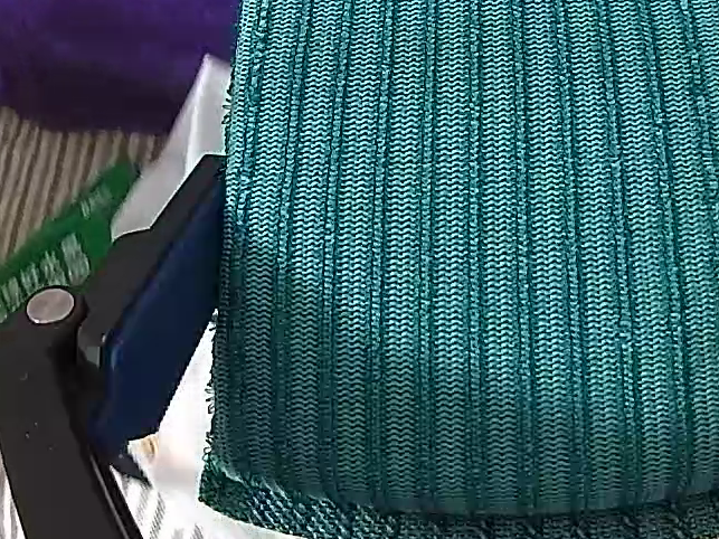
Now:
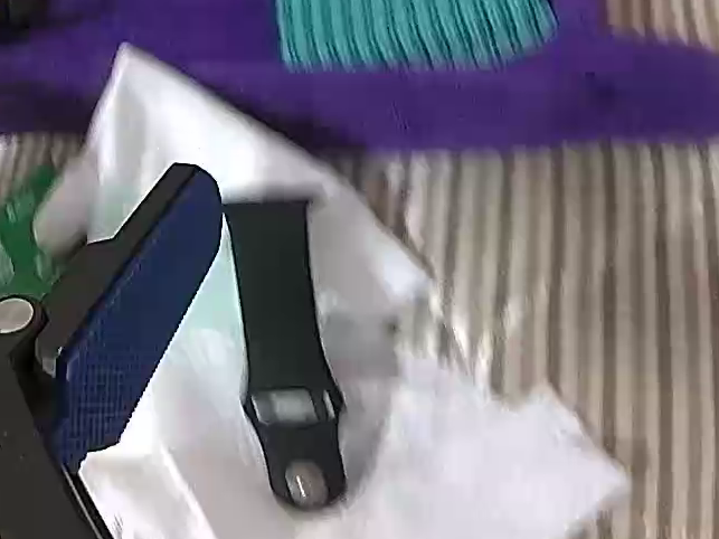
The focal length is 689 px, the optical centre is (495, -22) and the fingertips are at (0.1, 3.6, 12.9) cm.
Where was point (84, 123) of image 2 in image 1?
[167, 121]
